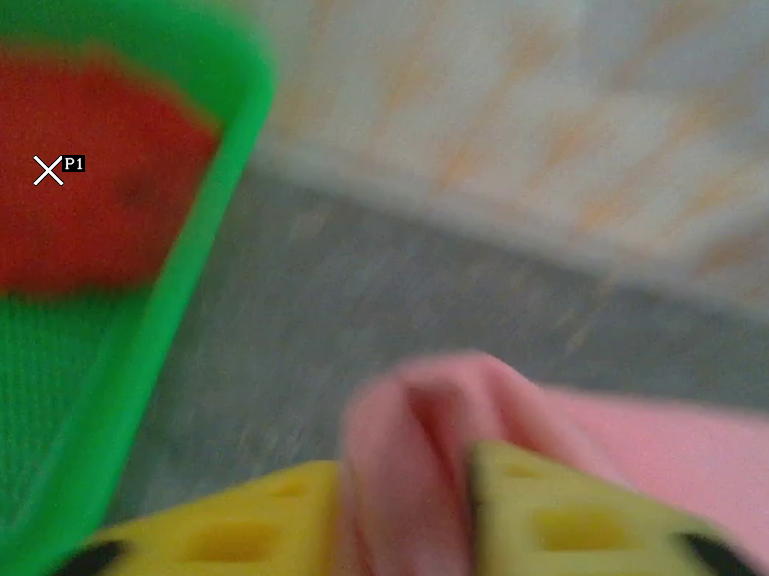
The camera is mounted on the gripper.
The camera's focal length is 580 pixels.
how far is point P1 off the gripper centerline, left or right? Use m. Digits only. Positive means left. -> 0.201
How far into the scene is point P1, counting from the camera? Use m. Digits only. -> 0.326
